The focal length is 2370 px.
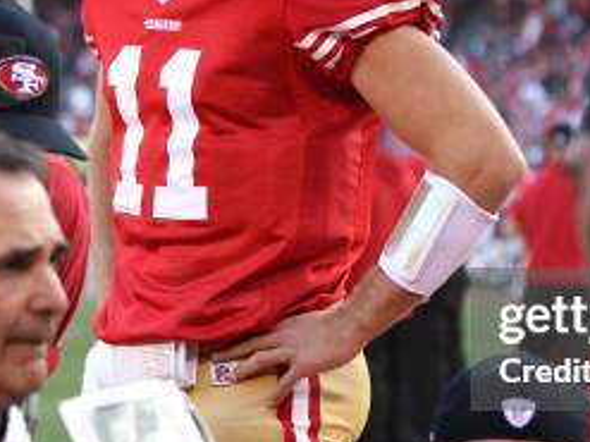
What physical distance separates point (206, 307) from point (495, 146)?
0.59 m

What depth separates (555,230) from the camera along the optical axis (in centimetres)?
597

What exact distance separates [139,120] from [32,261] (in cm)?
144

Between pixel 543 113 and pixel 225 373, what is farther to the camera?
pixel 543 113

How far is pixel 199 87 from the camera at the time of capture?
4.26 metres

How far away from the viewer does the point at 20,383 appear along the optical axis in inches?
116

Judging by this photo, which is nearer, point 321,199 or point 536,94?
point 321,199

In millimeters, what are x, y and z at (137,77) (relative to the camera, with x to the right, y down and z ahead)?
(-289, -263, 4350)

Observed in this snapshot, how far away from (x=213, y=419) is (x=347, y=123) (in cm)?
59

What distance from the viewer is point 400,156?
28.9ft

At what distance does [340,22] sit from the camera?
417 cm

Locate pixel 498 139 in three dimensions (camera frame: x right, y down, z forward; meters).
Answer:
(0.36, -0.14, 4.22)

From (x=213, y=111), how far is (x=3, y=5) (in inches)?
19.9

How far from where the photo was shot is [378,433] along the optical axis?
1004cm

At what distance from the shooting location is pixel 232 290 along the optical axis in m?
4.28

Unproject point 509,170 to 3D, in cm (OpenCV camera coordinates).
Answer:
(39, -9, 425)

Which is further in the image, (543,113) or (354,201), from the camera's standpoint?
(543,113)

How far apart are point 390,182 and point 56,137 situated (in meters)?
3.62

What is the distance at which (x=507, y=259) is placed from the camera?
2379 cm

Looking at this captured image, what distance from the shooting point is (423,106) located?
422 centimetres

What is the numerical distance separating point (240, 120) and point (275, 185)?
0.13 metres
